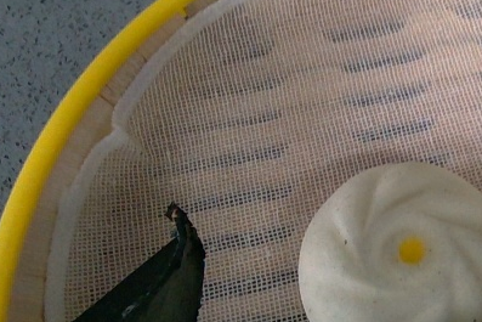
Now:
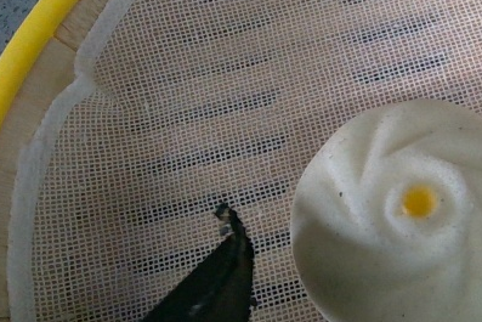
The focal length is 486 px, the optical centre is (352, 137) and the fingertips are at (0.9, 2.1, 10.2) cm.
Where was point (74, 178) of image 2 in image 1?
[103, 217]
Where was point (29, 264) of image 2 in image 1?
[63, 294]
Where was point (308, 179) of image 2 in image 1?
[317, 227]
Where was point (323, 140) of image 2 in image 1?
[326, 191]
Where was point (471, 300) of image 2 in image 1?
out of view
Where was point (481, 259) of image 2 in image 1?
[460, 300]
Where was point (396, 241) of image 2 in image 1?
[391, 283]
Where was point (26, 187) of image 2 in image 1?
[64, 225]
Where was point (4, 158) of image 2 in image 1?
[49, 199]
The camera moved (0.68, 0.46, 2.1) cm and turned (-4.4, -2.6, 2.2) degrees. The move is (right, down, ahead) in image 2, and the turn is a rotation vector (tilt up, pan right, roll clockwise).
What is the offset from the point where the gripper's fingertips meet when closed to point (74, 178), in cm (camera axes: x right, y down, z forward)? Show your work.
In image 1: (103, 217)
Lens distortion: small
With the camera's turn undone = (103, 217) rotated by (4.4, 2.6, -2.2) degrees = (135, 187)
Parallax in x = 135 - 74 = 61 px
Pixels from centre = 135 - 352 = -217 px
Depth = (focal length · move right - pixels from centre · move ahead) / parallax = (486 · 0.68 - (-217) · 2.1) / 61 = (330.48 - (-455.7)) / 61 = 786.18 / 61 = 12.9 cm
Right of the camera = (x - centre x) · depth / focal length = (74 - 352) · 12.9 / 486 = -7.4 cm
Down from the camera = (y - centre y) · depth / focal length = (178 - 137) · 12.9 / 486 = 1.1 cm
From the fingertips = (right, down, depth) - fingertips = (-7.4, 1.1, 12.9) - (0.9, 2.1, 10.2) = (-8.3, -1.0, 2.7) cm
Between the fingers? no
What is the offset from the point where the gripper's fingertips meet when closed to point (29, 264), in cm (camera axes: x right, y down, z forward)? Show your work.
In image 1: (63, 294)
Lens distortion: small
With the camera's turn undone = (63, 294) rotated by (4.4, 2.6, -2.2) degrees = (103, 260)
Parallax in x = 103 - 29 = 74 px
Pixels from centre = 103 - 352 = -249 px
Depth = (focal length · move right - pixels from centre · move ahead) / parallax = (486 · 0.68 - (-249) · 2.1) / 74 = (330.48 - (-522.9)) / 74 = 853.38 / 74 = 11.5 cm
Right of the camera = (x - centre x) · depth / focal length = (29 - 352) · 11.5 / 486 = -7.6 cm
Down from the camera = (y - centre y) · depth / focal length = (264 - 137) · 11.5 / 486 = 3.0 cm
From the fingertips = (right, down, depth) - fingertips = (-7.6, 3.0, 11.5) - (0.9, 2.1, 10.2) = (-8.5, 0.9, 1.3) cm
Between the fingers? no
